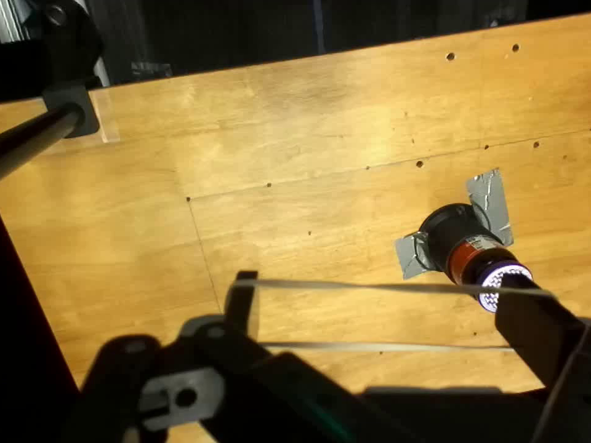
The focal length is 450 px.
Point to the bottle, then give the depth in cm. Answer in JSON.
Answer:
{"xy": [473, 258], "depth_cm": 53.8}

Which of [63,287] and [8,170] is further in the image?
[63,287]

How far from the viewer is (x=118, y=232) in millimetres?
574

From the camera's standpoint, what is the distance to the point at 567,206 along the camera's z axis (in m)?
0.646

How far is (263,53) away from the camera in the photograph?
4.201ft

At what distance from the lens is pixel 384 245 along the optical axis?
63.4 centimetres

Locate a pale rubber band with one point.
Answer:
(375, 285)

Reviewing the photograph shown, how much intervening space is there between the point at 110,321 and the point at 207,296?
0.454 feet

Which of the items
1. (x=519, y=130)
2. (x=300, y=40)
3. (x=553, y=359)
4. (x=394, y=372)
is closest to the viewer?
(x=553, y=359)

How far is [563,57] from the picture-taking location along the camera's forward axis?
1.821 ft

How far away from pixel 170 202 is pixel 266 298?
192 millimetres

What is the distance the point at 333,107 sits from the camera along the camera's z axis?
0.544 metres

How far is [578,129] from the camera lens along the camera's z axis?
1.963 feet

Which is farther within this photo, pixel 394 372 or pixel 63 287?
pixel 394 372

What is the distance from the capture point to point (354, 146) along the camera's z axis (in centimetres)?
56.8

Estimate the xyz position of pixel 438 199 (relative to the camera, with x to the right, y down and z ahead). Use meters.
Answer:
(0.194, -0.030, 0.615)

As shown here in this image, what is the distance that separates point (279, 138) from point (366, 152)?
0.369ft

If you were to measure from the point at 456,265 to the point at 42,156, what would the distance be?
0.511m

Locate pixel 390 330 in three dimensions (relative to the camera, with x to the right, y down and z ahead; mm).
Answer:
(147, 169, 697)
